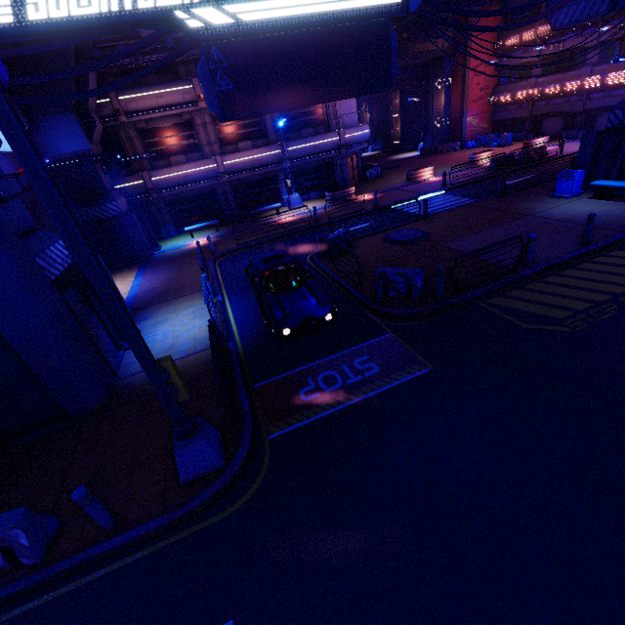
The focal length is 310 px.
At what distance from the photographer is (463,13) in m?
6.75

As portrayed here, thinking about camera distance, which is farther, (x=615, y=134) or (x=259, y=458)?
(x=615, y=134)

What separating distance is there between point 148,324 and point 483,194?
66.5 ft

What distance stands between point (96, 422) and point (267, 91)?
8.36m

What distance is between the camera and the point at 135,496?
19.4 feet

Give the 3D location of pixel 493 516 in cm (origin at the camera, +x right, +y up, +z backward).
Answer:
(277, -311, -478)

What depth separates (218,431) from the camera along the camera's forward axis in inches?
265

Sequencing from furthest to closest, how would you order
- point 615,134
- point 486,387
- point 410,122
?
point 410,122 > point 615,134 > point 486,387

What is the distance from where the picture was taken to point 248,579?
4645mm

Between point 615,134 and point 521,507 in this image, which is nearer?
point 521,507

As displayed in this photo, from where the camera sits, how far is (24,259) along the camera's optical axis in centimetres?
691

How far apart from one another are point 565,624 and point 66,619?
6752 mm

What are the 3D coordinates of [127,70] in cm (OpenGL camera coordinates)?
(-1171, 1530, -1978)

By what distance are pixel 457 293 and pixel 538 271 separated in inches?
120

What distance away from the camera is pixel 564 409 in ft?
19.9

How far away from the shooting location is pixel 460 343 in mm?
8242

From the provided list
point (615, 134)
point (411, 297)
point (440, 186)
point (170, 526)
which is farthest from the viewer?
point (440, 186)

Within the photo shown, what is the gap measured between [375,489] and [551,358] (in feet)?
17.0

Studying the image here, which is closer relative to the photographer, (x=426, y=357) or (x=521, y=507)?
(x=521, y=507)

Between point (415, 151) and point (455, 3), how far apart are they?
1983 centimetres

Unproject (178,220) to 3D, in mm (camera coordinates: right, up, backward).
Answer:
(-10480, 7203, -24391)

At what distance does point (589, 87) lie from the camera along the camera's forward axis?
87.5 ft

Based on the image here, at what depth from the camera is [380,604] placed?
4.14m
